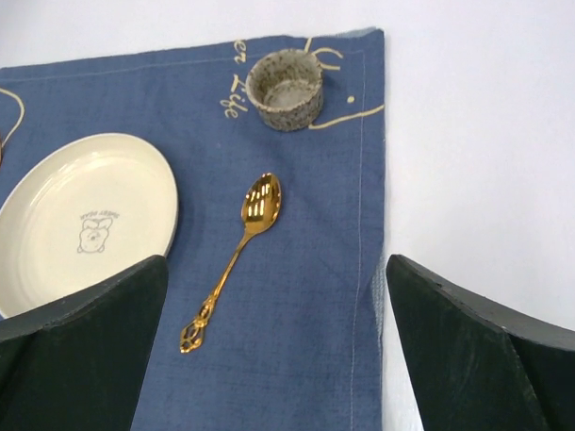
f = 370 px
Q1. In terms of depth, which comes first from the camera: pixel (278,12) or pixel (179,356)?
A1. Closer: pixel (179,356)

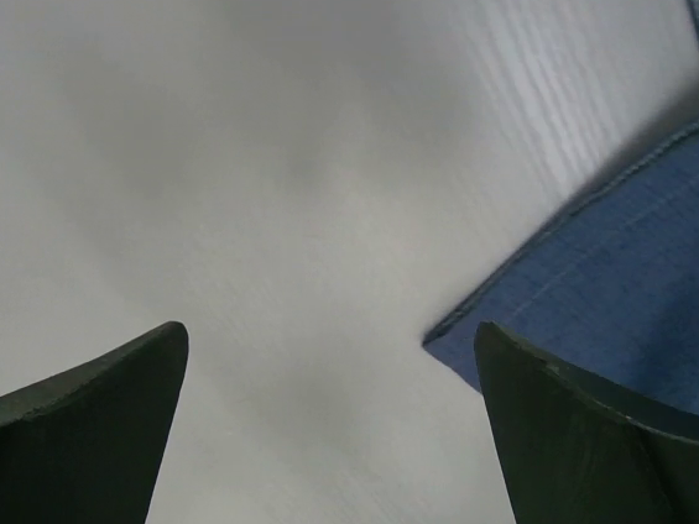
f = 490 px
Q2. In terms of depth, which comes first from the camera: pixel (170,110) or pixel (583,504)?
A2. Closer: pixel (583,504)

